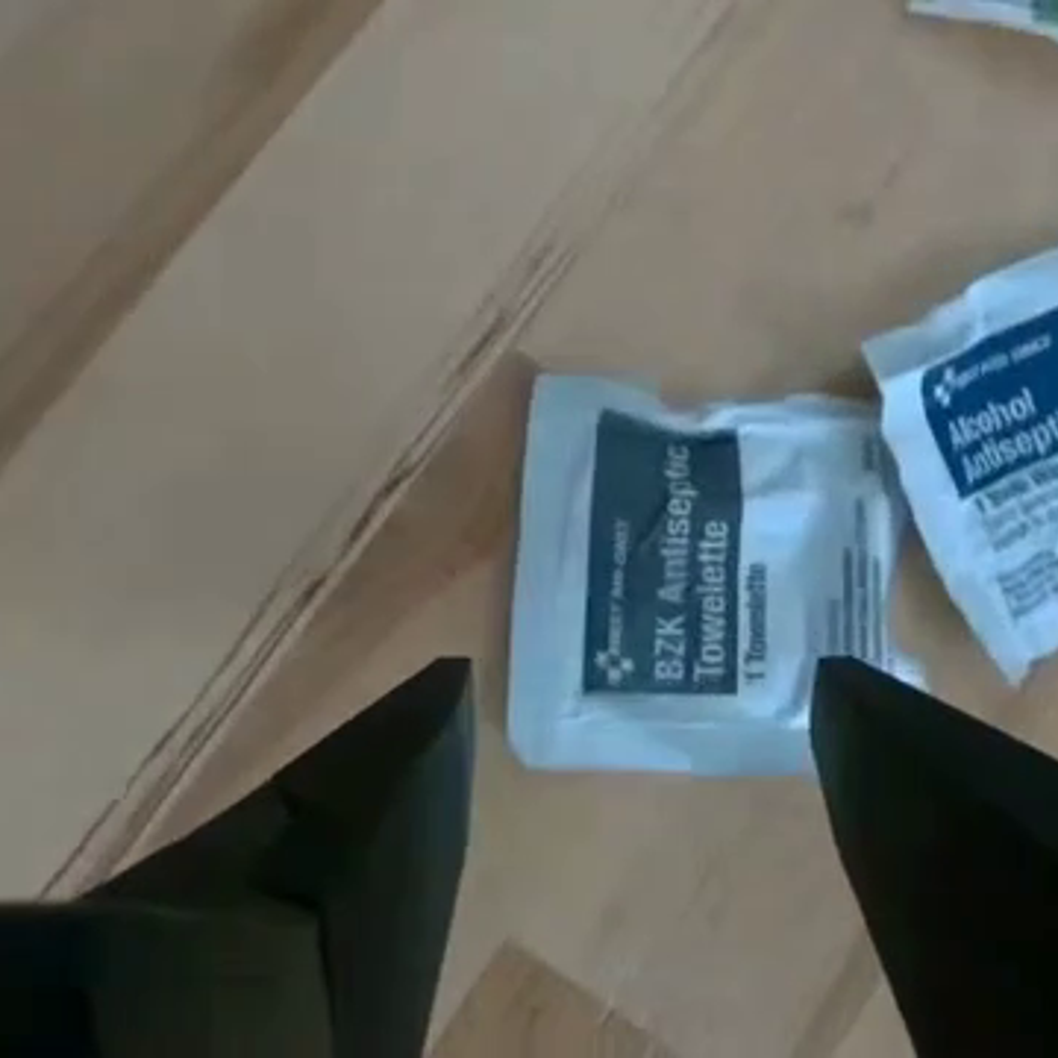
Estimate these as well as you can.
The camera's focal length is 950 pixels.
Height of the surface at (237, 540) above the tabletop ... 0 centimeters
